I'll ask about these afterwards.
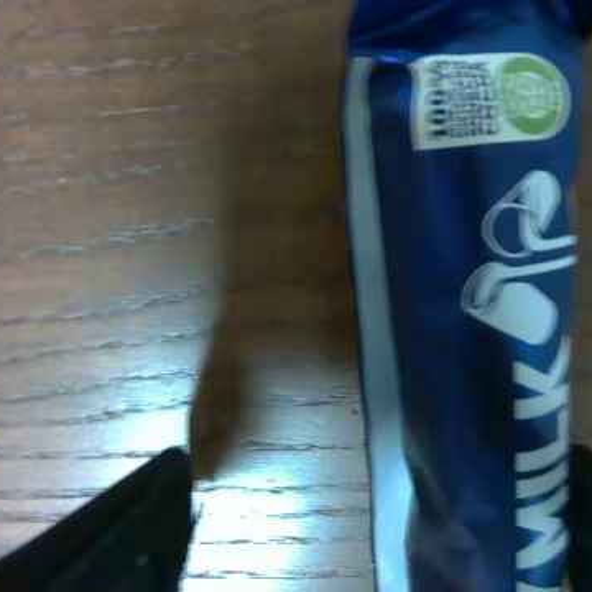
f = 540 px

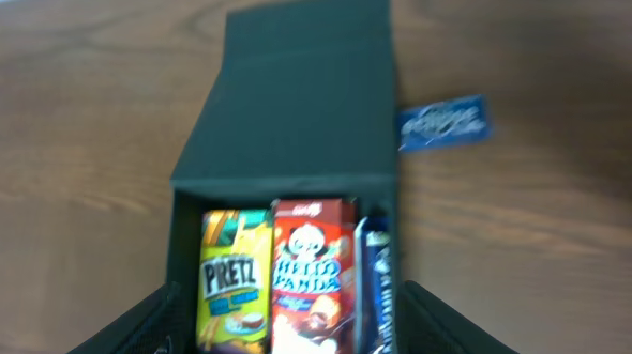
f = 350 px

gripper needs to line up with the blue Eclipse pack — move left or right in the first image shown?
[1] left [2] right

2

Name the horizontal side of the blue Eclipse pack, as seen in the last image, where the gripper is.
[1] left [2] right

1

